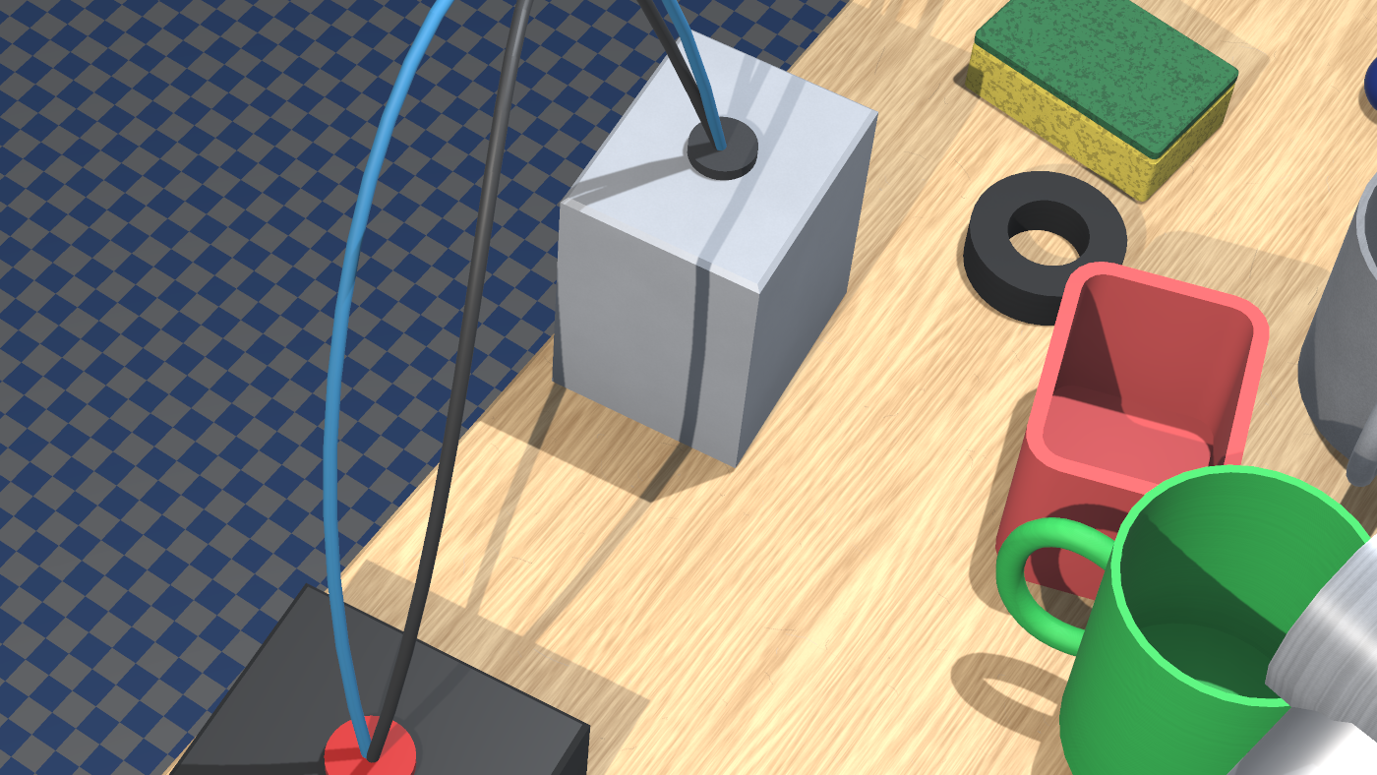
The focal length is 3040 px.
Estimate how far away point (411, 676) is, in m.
1.010
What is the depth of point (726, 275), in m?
1.039
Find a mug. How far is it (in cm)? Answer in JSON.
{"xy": [1195, 604], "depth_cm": 108.5}
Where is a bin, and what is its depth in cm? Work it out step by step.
Position in the image: (1130, 404)
Endpoints: (1034, 402), (1242, 459)
Span in the image = sqrt((1242 - 1034)**2 + (459 - 402)**2) = 216 px
True span ~ 7.4 cm
Depth = focal length * true span / span in the image = 3040 * 7.4 / 216 = 104.1 cm
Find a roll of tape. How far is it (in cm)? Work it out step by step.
Position in the image: (1044, 211)
Endpoints: (978, 293), (1097, 188)
Span in the image = sqrt((1097 - 978)**2 + (293 - 188)**2) = 159 px
True span ~ 6.5 cm
Depth = focal length * true span / span in the image = 3040 * 6.5 / 159 = 124.3 cm
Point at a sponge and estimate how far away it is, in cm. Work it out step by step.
Position in the image: (1103, 85)
Endpoints: (999, 10), (1201, 144)
Span in the image = sqrt((1201 - 999)**2 + (144 - 10)**2) = 242 px
True span ~ 9.7 cm
Depth = focal length * true span / span in the image = 3040 * 9.7 / 242 = 121.9 cm
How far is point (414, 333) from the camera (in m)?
2.157
